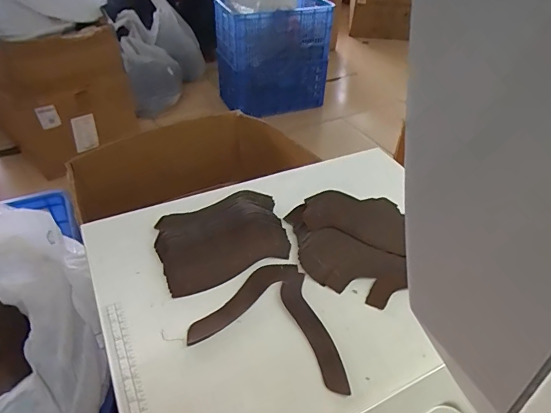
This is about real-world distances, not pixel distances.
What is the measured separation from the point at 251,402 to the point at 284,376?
4.3 cm

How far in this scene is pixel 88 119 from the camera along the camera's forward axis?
1.832 metres

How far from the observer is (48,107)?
64.93 inches

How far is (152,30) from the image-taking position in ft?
7.957

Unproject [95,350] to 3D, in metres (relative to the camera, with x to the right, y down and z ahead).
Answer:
(-0.260, 0.208, 0.612)

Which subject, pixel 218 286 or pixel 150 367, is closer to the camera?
pixel 150 367

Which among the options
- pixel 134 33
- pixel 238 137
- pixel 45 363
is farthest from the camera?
pixel 134 33

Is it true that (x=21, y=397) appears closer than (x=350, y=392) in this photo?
No

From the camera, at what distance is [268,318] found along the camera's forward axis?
1.624ft

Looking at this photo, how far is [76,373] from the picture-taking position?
1.925 ft

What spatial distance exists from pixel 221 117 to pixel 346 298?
2.328 ft

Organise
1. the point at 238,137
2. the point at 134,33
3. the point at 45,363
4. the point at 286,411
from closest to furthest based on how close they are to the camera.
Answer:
the point at 286,411 < the point at 45,363 < the point at 238,137 < the point at 134,33

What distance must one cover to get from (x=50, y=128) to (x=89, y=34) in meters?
0.449

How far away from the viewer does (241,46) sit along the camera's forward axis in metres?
2.227

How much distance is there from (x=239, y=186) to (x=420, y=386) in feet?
1.280

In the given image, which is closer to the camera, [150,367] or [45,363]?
[150,367]

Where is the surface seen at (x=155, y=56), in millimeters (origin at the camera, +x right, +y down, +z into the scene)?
(-649, -809, 2288)

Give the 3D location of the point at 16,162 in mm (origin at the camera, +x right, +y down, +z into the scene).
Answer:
(-1227, -207, 2000)

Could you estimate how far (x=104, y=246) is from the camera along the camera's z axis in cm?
57.7

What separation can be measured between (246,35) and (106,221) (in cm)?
179.4

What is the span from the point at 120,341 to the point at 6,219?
0.369 m

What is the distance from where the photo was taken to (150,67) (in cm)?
232.3

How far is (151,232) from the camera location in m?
0.590
